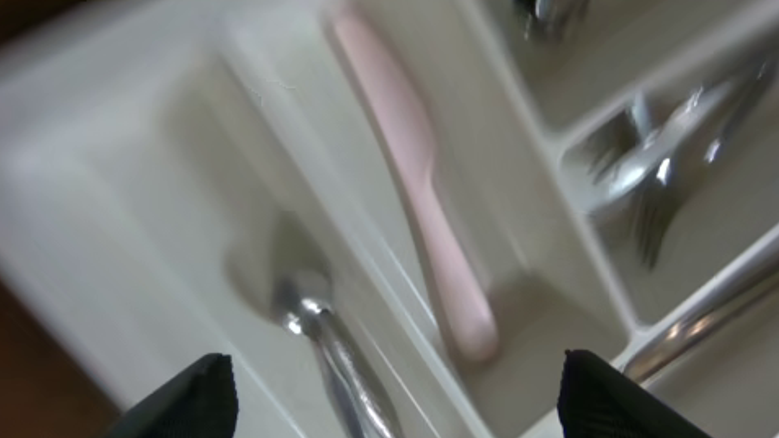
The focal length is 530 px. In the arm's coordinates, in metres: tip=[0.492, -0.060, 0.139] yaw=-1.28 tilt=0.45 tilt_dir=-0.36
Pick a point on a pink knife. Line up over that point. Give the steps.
Pink knife: at (394, 103)
Where the gripper would land: (308, 236)
Error right in the image ~ 0.037 m
Error up in the image ~ 0.057 m
Image right, in the arm's axes = (cos(yaw), sin(yaw)) = (cos(-1.28), sin(-1.28)) = (0.287, -0.958)
Image up, in the arm's axes = (-sin(yaw), cos(yaw)) = (0.958, 0.287)
Move = error right * image right + error up * image up = 0.037 * (0.287, -0.958) + 0.057 * (0.958, 0.287) = (0.065, -0.019) m
New position = tip + move = (0.492, -0.060) + (0.065, -0.019) = (0.557, -0.079) m
Distance to move = sqrt(0.065**2 + (-0.019)**2) = 0.068 m
Lined up to begin with (within 0.02 m)? 0.068 >= 0.02, so no
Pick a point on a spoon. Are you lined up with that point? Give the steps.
Spoon: at (299, 304)
Where the gripper would land: (308, 236)
Error right in the image ~ -0.004 m
Error up in the image ~ -0.031 m
Image right, in the arm's axes = (cos(yaw), sin(yaw)) = (cos(-1.28), sin(-1.28)) = (0.287, -0.958)
Image up, in the arm's axes = (-sin(yaw), cos(yaw)) = (0.958, 0.287)
Move = error right * image right + error up * image up = -0.004 * (0.287, -0.958) + (-0.031) * (0.958, 0.287) = (-0.031, -0.005) m
New position = tip + move = (0.492, -0.060) + (-0.031, -0.005) = (0.461, -0.065) m
Distance to move = sqrt((-0.031)**2 + (-0.005)**2) = 0.031 m
Lined up (within 0.02 m)? 0.031 >= 0.02, so no
